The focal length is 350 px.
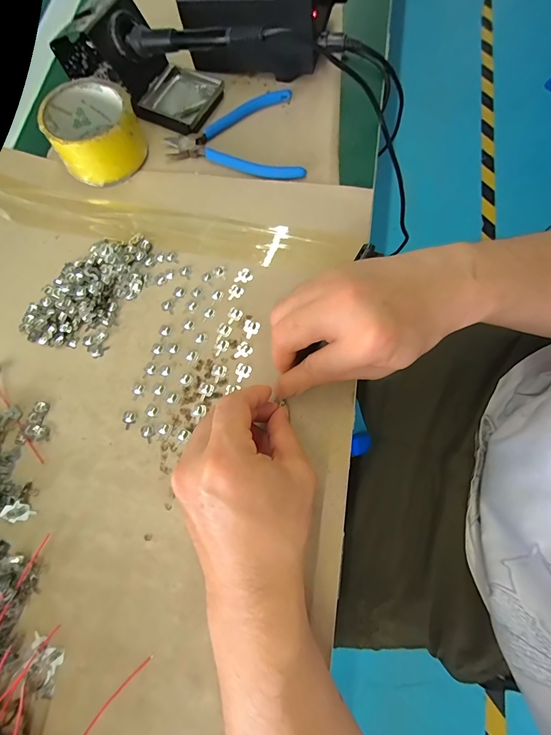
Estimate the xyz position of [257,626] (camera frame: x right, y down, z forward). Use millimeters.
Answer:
(-10, 135, 181)

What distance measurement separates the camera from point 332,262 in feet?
1.071

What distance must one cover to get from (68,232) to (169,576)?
330mm

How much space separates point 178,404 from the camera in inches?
11.48

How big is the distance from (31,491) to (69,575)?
71mm

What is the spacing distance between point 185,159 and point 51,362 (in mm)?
242

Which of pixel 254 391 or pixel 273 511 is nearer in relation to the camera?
pixel 273 511

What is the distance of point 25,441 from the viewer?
288mm

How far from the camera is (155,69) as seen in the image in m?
0.358

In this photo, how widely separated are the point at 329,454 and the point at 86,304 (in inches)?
10.03

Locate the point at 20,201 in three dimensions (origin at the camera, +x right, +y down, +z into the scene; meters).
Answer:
(-0.258, -0.168, 0.349)

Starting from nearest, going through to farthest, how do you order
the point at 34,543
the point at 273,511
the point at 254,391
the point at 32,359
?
the point at 273,511
the point at 254,391
the point at 34,543
the point at 32,359

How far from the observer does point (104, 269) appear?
326 mm

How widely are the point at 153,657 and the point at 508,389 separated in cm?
42.0

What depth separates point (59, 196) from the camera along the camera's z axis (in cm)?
35.3

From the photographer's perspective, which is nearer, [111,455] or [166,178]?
[111,455]

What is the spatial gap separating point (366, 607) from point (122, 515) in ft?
0.843

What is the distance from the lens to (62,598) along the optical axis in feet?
0.844

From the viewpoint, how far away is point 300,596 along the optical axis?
0.190 m

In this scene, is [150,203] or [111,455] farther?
[150,203]

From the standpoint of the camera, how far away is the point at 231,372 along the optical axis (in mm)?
299

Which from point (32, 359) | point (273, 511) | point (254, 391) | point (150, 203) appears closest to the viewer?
point (273, 511)

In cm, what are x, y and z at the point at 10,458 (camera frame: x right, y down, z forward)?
(-21.8, 7.5, 28.4)
